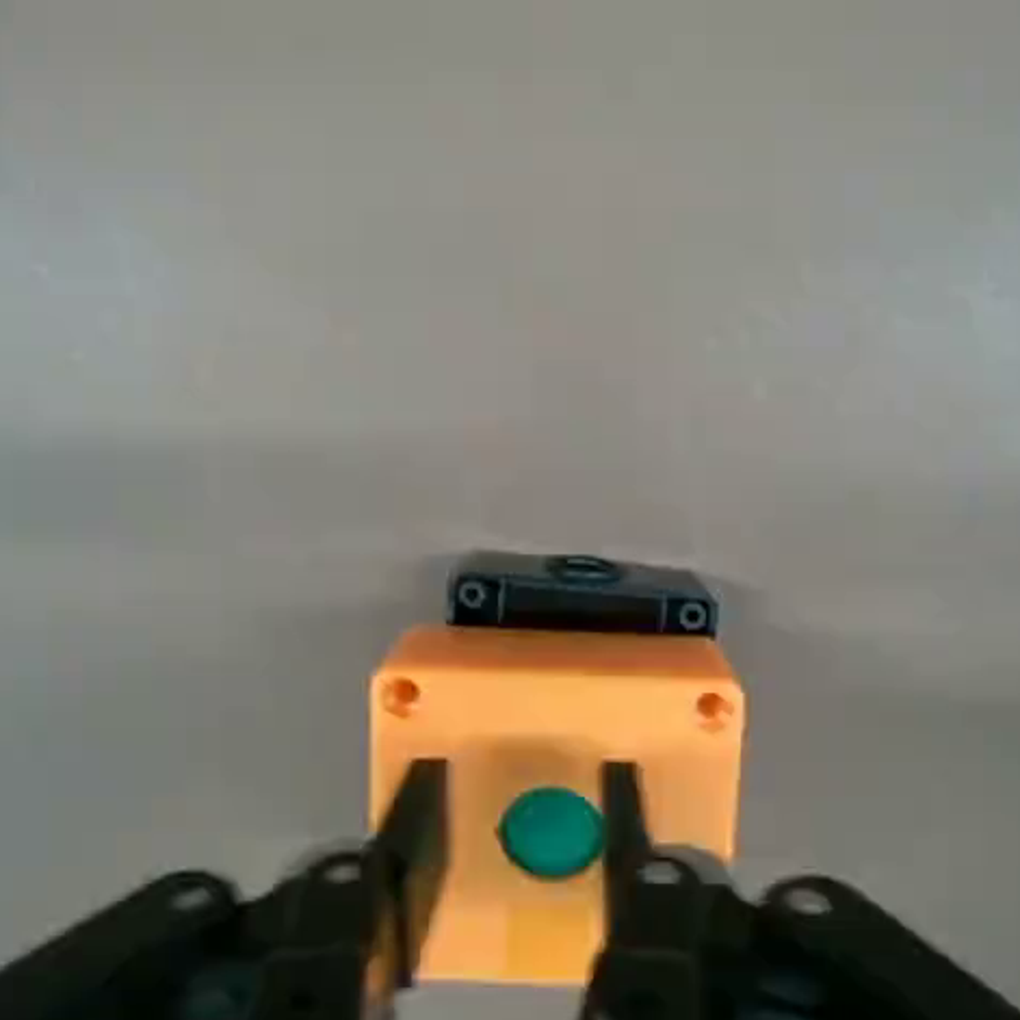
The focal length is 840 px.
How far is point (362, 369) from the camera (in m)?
0.239
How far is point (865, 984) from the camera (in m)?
0.087
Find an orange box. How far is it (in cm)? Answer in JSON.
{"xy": [527, 709], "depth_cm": 17.1}
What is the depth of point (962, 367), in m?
0.235
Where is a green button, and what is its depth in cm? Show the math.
Position in the image: (551, 828)
Edges: (517, 799), (586, 868)
Size in the image = sqrt((586 - 517)^2 + (868 - 799)^2) = 98 px
Physical size: about 2.0 cm
Depth = focal length * physical size / size in the image = 840 * 2.0 / 98 = 17.1 cm
